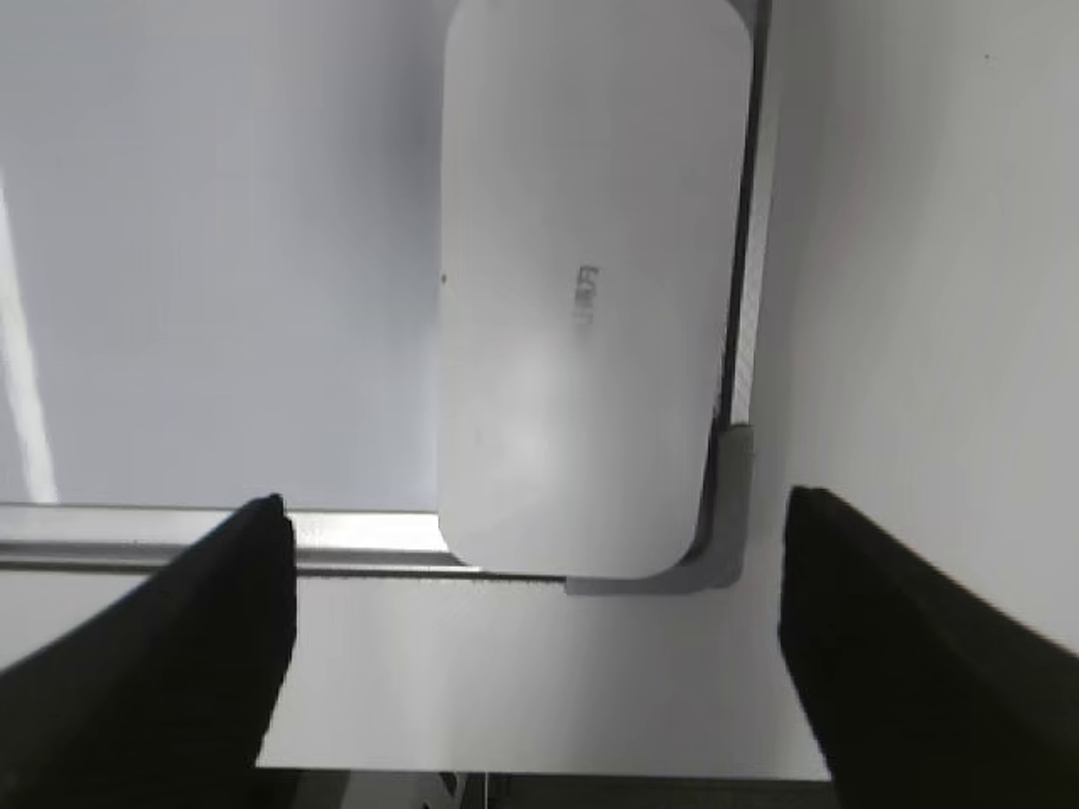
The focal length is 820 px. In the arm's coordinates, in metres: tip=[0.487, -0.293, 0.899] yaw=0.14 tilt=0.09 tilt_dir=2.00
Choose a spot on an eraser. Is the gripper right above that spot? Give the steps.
Eraser: pixel (582, 280)
Where the gripper would land: (537, 383)
Gap right in the picture: about 0.009 m
Gap up in the picture: about 0.024 m
Picture right, in the arm's axes = (cos(yaw), sin(yaw)) = (cos(0.14), sin(0.14)) = (0.990, 0.140)
Picture up, in the arm's axes = (-sin(yaw), cos(yaw)) = (-0.140, 0.990)
Move = gap right * picture right + gap up * picture up = 0.009 * (0.990, 0.140) + 0.024 * (-0.140, 0.990) = (0.006, 0.025) m
New position = tip + move = (0.487, -0.293) + (0.006, 0.025) = (0.493, -0.268) m
Length of the move = sqrt(0.006^2 + 0.025^2) = 0.026 m
Lined up (within 0.02 m)? 0.026 >= 0.02, so no
